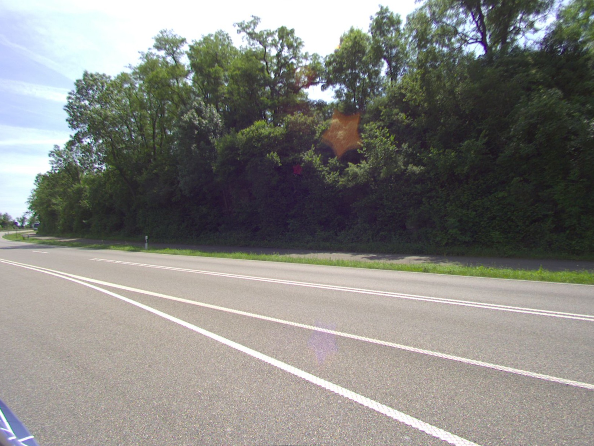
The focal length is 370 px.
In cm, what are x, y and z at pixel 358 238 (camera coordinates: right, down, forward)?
(373, 93, 2261)

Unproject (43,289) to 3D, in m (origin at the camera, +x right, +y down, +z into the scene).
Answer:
(-6.42, 1.63, 9.26)

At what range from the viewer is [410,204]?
69.1 ft

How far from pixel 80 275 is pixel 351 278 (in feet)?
28.8

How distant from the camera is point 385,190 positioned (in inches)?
849

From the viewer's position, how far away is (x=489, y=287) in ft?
28.8

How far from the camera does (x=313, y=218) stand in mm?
24959

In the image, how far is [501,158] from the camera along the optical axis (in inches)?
692

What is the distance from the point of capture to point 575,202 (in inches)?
628

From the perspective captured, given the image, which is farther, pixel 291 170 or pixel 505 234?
pixel 291 170

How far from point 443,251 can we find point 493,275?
8.03m

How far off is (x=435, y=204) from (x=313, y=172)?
859 centimetres

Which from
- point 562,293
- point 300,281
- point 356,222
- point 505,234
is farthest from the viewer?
point 356,222

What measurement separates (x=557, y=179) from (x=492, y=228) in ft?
10.6

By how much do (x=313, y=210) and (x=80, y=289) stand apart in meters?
18.0

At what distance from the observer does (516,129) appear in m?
16.9

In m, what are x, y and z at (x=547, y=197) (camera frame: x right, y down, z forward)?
(11.14, -1.12, 16.71)

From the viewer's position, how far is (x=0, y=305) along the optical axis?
733cm

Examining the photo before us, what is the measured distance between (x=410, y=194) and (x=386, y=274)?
424 inches

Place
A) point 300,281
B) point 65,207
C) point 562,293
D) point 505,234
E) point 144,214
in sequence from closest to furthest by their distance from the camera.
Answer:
point 562,293, point 300,281, point 505,234, point 144,214, point 65,207

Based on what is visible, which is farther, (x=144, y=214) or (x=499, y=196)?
(x=144, y=214)

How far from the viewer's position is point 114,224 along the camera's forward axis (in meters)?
47.7

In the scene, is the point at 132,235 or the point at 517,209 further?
the point at 132,235
